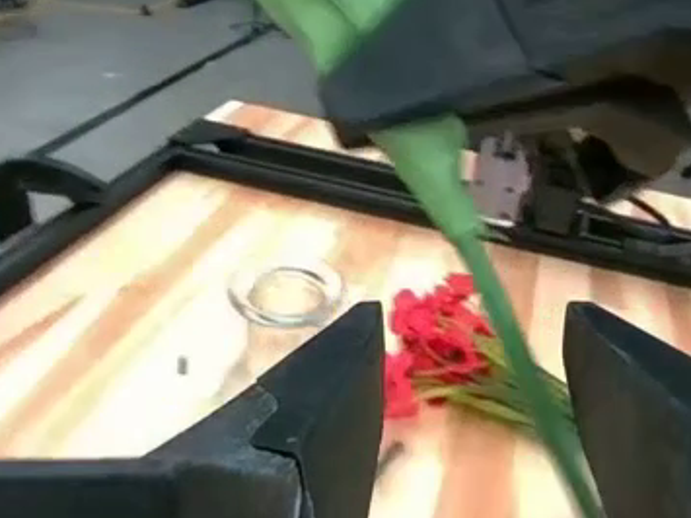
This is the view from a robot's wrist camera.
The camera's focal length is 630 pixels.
After spinning the image a full circle, would the green-stemmed flower seen at (x=458, y=201) lie left or right of centre? right
Suppose a half-photo thumbnail must include the green-stemmed flower seen at (x=458, y=201). Which half, left or right, should it show? right
